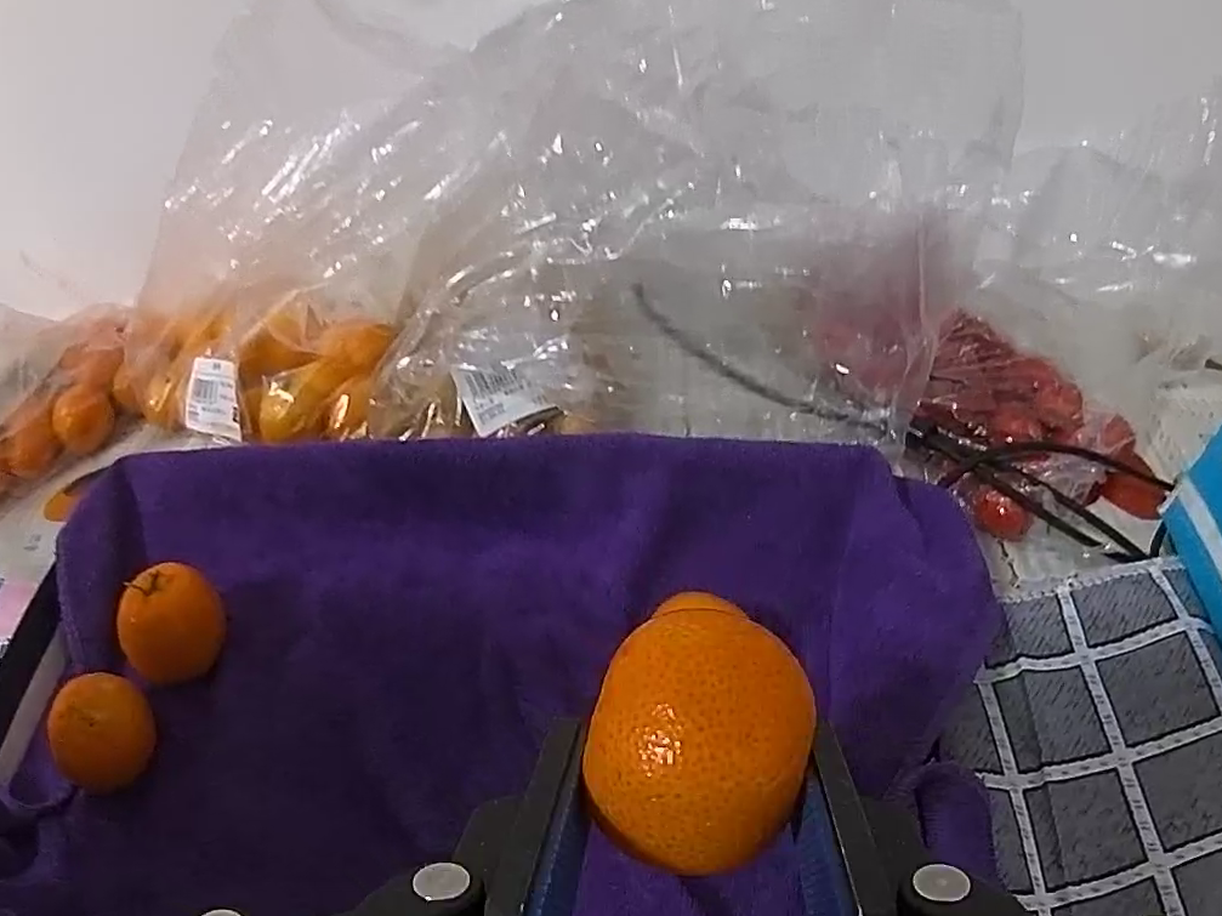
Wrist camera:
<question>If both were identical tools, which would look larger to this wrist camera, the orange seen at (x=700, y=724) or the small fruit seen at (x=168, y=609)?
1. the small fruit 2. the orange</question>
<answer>2.</answer>
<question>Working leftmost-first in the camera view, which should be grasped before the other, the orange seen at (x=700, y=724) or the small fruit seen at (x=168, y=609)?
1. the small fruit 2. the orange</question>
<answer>1.</answer>
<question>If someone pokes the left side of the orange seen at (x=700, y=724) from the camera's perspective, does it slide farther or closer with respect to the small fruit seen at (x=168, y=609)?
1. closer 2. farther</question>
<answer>2.</answer>
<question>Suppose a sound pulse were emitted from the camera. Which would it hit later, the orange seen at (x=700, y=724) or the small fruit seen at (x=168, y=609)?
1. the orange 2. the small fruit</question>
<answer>2.</answer>
